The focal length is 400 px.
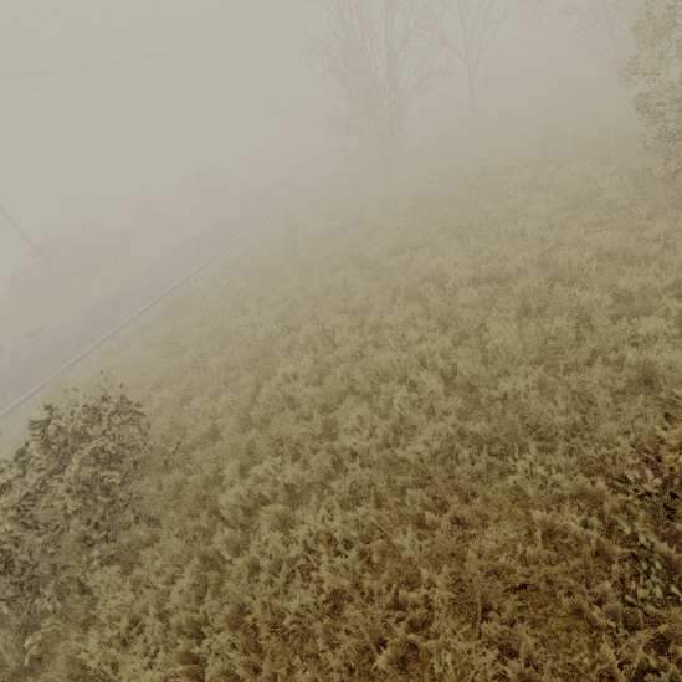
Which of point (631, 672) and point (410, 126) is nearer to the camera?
point (631, 672)

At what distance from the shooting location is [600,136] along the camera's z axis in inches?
477

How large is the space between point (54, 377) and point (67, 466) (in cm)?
792

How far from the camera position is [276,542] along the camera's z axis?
198 inches

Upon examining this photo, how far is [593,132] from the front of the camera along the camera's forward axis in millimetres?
12849

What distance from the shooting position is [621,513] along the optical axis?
3.27 metres

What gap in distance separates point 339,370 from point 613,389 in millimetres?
4304

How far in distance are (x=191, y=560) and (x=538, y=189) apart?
12105 mm

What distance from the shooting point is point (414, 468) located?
553 cm

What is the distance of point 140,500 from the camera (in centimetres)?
662

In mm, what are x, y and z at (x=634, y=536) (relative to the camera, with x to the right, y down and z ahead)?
(2932, 1957, 3920)

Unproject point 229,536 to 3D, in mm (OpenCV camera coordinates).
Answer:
(-1567, 2740, 5464)

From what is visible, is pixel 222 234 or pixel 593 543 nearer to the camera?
pixel 593 543

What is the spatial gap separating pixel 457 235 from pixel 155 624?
10.4m

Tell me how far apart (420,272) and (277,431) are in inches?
201

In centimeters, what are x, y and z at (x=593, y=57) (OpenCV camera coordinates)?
(1260, -1412, 2048)

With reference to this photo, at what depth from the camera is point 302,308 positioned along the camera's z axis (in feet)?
33.4

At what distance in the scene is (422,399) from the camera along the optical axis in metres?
6.58

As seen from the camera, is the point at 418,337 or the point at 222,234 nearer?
the point at 418,337

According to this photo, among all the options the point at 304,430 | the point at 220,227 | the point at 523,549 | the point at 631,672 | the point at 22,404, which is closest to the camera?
the point at 631,672

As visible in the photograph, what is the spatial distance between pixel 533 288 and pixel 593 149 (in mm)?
7118

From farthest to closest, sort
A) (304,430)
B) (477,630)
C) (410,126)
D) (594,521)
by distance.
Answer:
1. (410,126)
2. (304,430)
3. (594,521)
4. (477,630)
